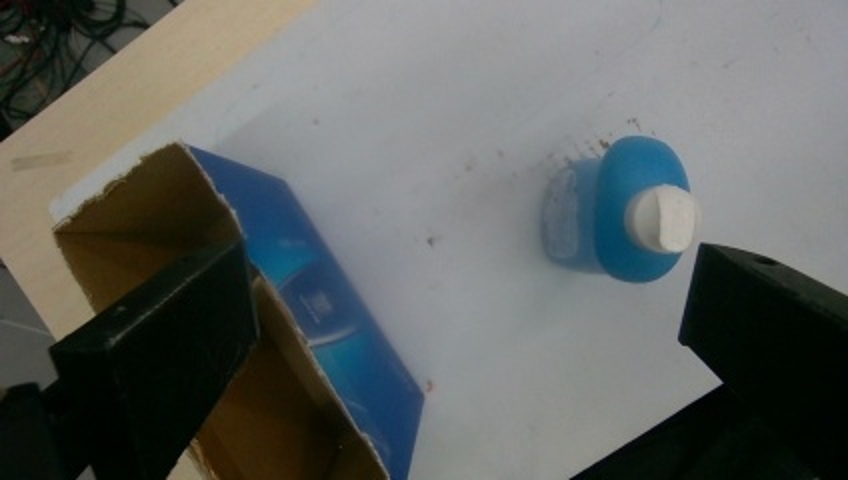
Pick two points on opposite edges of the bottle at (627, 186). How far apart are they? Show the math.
True span ≈ 8.0 cm
Opposite edges: (608, 273), (639, 136)
Apparent span = √((639 − 608)² + (273 − 136)²) = 140 px
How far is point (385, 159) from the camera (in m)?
0.405
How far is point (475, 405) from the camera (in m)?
0.405
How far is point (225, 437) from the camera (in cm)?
28.3
